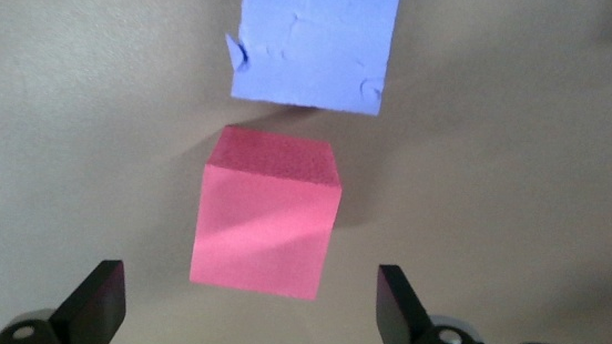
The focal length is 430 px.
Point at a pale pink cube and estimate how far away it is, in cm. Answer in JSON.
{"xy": [271, 189], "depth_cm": 18.3}
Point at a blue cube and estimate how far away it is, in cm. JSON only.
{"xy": [320, 3], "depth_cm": 16.1}
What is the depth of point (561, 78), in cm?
22.6
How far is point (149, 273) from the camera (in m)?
0.268
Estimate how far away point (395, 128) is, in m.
0.236
